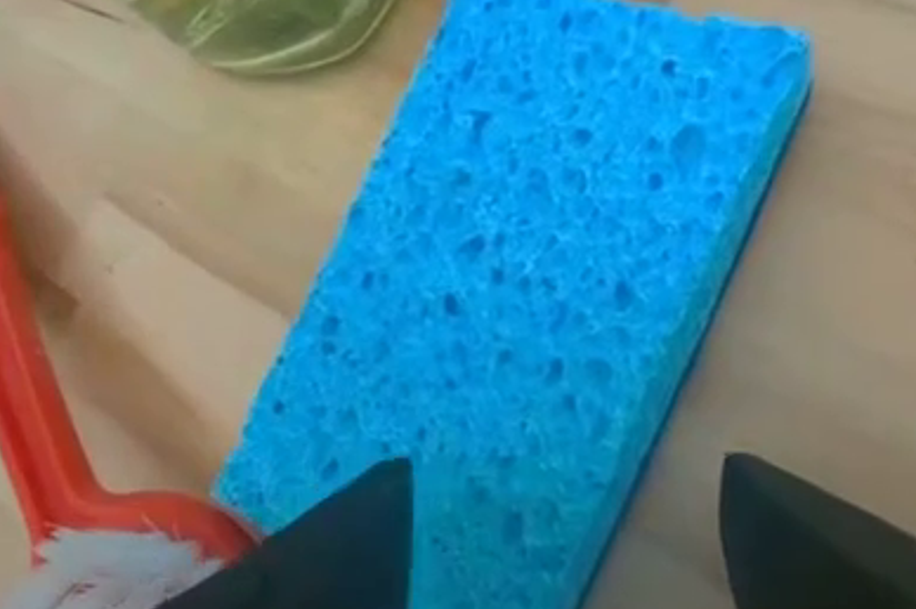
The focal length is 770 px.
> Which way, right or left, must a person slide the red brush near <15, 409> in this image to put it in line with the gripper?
right
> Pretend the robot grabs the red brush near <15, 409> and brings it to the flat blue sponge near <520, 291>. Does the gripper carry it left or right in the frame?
right
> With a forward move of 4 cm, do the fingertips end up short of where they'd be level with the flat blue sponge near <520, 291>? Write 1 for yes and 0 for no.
0
